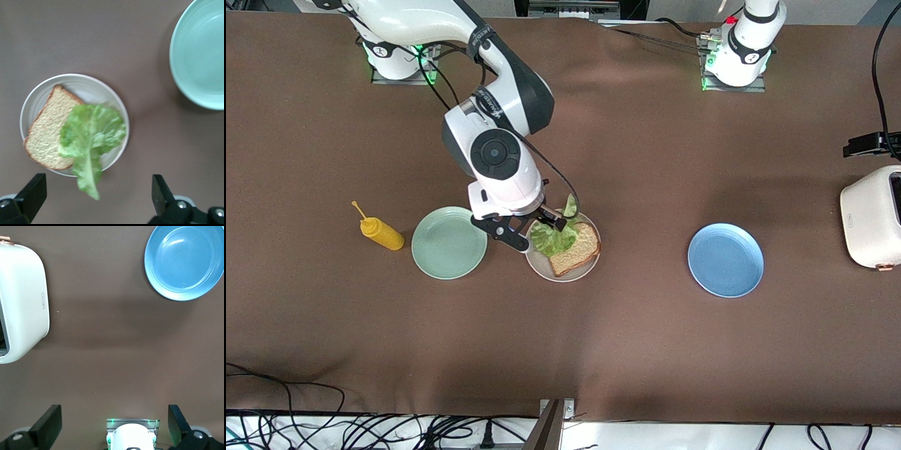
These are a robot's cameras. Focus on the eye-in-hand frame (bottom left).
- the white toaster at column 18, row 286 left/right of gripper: left
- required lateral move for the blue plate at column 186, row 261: right
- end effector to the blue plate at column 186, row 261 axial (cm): 29.8
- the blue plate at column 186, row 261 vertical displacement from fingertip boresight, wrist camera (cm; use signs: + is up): 23.0
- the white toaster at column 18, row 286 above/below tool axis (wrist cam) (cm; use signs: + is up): 14.5
